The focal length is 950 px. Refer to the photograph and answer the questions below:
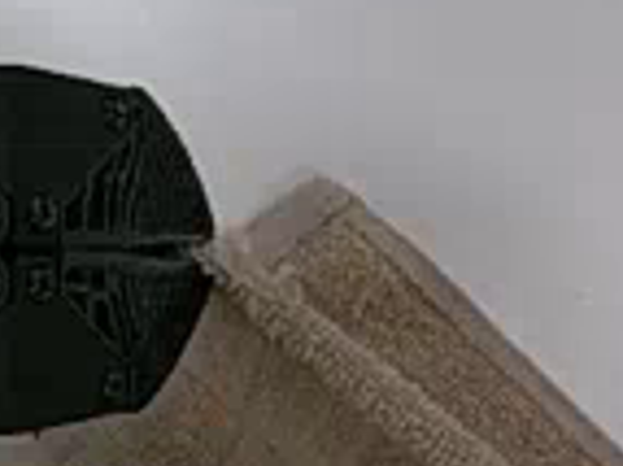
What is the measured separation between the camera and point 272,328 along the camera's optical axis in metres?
0.25

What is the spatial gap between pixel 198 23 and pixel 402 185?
0.247 ft

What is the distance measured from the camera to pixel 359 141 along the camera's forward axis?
11.23 inches

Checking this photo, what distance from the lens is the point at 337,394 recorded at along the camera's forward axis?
0.25m

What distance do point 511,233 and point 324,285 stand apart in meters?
0.06

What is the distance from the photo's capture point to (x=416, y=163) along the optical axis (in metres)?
0.29

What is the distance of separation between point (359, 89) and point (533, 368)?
0.10 m

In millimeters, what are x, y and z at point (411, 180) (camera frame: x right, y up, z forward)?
(30, 16, 284)

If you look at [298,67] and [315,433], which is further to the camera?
[298,67]

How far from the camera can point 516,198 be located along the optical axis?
28.9 cm

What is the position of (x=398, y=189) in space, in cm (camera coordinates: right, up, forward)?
(2.6, 1.3, 28.2)

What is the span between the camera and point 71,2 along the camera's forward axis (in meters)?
0.28

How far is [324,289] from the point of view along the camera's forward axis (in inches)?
10.36

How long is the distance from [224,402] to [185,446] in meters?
0.01

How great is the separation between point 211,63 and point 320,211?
0.05m

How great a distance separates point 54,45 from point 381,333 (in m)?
0.12

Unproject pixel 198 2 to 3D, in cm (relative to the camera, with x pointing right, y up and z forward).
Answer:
(-3.1, 6.8, 29.2)

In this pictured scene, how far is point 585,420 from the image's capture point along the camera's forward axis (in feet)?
0.87

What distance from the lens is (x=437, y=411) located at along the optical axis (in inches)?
9.90
